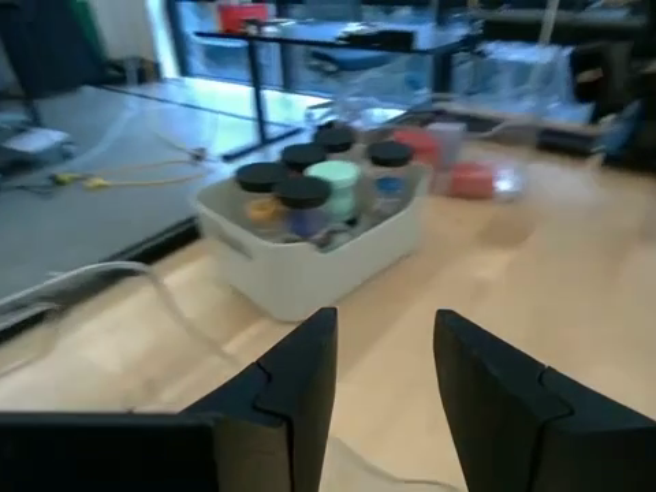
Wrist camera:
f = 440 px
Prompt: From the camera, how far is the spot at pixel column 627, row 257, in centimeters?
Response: ~43 centimeters.

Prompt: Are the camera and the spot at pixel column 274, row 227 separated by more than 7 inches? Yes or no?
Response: Yes.

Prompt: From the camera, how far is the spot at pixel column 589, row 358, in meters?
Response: ~0.32 meters.

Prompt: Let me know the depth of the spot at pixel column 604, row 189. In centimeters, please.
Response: ~55 centimeters.

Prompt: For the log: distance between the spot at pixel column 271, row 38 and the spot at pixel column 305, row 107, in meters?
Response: ~1.48 meters.

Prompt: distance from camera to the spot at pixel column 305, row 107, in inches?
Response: ~149 inches.

